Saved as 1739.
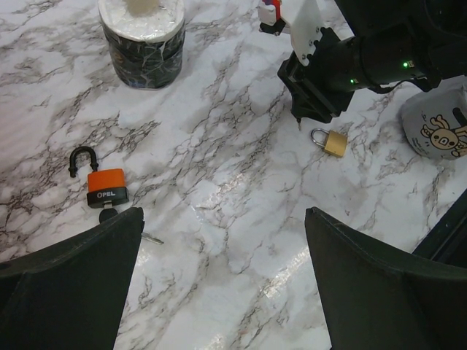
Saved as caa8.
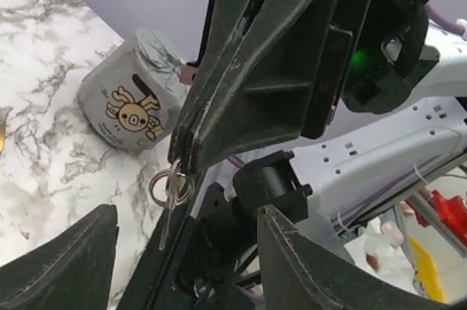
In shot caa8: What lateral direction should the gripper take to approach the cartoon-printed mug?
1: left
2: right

1

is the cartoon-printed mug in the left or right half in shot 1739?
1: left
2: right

2

